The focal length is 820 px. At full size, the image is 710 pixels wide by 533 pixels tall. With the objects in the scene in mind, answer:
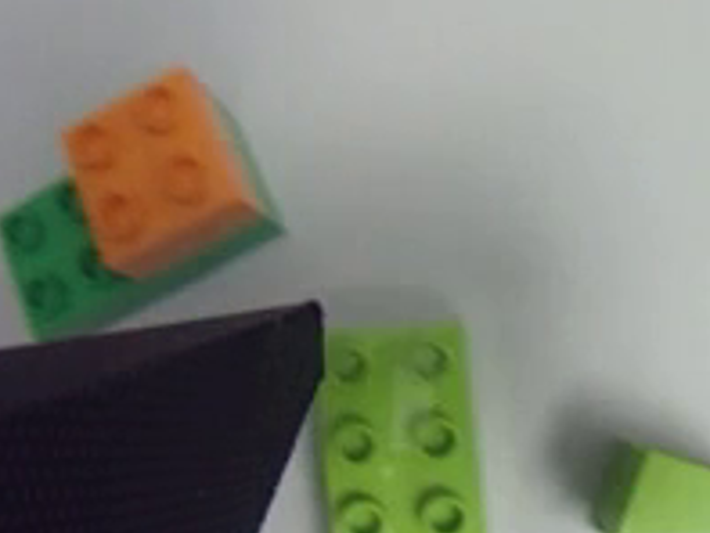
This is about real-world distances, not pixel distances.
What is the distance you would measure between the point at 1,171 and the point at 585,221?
0.152 m

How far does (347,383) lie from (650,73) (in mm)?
102

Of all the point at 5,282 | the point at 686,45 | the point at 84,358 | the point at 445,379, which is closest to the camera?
the point at 84,358

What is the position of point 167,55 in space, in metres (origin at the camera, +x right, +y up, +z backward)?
(-0.050, 0.052, -0.204)

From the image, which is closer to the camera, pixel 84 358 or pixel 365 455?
pixel 84 358

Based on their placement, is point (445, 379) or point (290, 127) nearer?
point (445, 379)

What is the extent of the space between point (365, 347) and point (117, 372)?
0.313 ft

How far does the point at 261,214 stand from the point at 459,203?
0.151 feet

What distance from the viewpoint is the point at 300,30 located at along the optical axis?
0.653 ft

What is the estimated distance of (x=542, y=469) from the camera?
17.6 centimetres

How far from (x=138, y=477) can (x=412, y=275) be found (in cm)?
11.6

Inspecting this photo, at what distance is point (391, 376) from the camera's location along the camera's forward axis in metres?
0.165

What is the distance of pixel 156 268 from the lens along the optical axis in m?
0.171

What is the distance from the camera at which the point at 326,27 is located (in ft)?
0.650

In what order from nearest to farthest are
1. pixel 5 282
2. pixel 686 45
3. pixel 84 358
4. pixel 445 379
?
1. pixel 84 358
2. pixel 445 379
3. pixel 686 45
4. pixel 5 282

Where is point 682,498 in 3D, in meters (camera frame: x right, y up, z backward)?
(0.058, -0.046, -0.142)

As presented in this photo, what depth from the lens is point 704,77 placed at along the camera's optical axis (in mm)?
181

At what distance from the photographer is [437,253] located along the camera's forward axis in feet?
0.610

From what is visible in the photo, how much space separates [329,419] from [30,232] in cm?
8.1

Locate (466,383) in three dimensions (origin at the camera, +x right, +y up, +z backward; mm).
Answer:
(22, -24, -163)

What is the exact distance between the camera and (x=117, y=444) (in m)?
0.073

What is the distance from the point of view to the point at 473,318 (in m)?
0.183
